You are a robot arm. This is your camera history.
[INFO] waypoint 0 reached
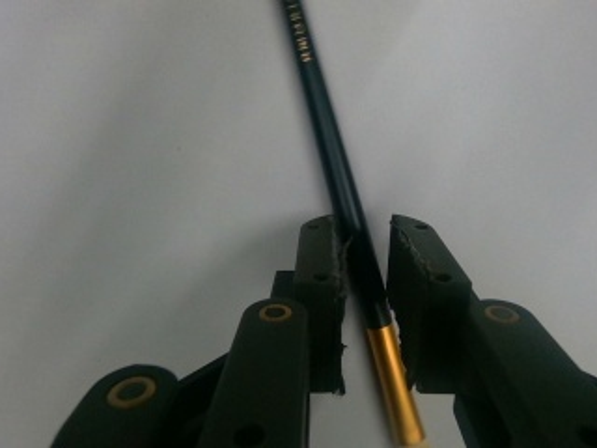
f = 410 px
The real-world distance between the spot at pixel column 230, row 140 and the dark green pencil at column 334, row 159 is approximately 0.028m.
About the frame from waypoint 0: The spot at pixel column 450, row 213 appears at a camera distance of 0.115m.
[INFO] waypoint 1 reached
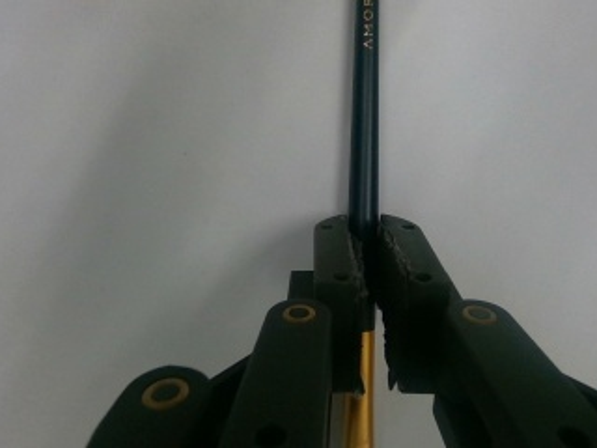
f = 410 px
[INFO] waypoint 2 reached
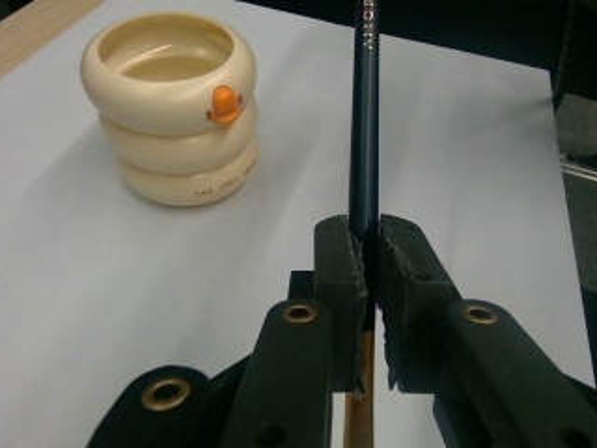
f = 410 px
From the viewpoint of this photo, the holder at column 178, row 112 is 0.230m away.
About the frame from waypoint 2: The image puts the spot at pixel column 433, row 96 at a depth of 0.398m.
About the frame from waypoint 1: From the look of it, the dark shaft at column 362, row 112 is 0.105m from the camera.
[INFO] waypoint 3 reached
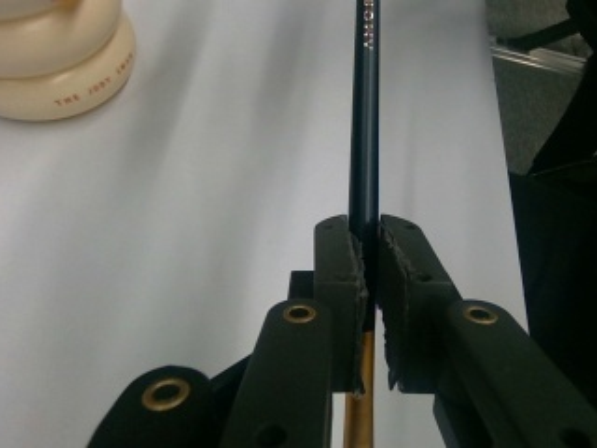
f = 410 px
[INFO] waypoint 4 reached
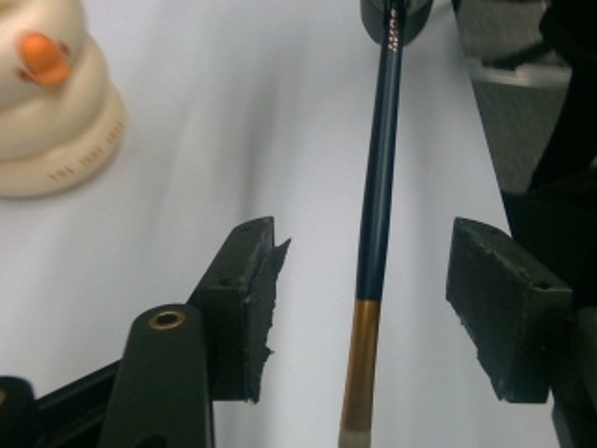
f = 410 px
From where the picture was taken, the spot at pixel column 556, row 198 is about 0.377m away.
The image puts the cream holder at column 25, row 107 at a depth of 0.203m.
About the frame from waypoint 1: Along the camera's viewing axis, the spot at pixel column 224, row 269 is 0.112m out.
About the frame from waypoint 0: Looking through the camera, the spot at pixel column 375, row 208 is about 0.113m away.
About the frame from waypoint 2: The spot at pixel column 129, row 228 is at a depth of 0.285m.
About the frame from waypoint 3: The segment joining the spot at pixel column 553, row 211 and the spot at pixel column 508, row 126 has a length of 0.937m.
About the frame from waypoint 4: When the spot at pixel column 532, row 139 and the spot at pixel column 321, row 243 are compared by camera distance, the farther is the spot at pixel column 532, row 139.
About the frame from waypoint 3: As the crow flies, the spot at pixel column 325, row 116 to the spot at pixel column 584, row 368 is 0.260m.
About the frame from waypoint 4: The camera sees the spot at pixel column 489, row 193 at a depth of 0.273m.
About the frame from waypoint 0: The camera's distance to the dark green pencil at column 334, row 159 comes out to 0.110m.
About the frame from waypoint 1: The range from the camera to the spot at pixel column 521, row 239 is 0.113m.
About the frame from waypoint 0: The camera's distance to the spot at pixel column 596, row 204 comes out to 0.117m.
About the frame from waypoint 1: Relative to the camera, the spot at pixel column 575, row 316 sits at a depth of 0.115m.
